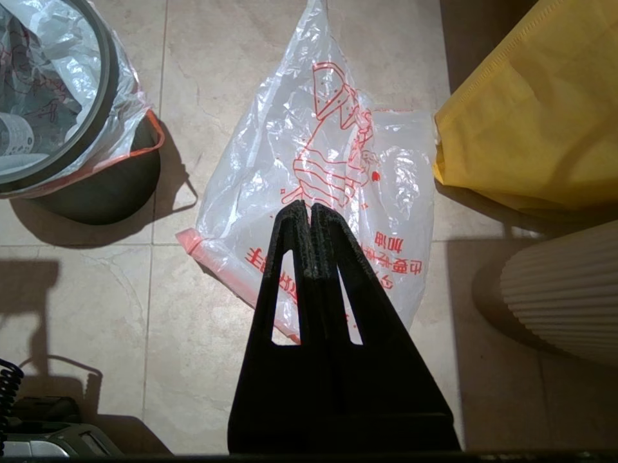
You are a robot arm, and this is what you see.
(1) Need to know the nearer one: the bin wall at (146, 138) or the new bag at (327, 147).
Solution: The bin wall
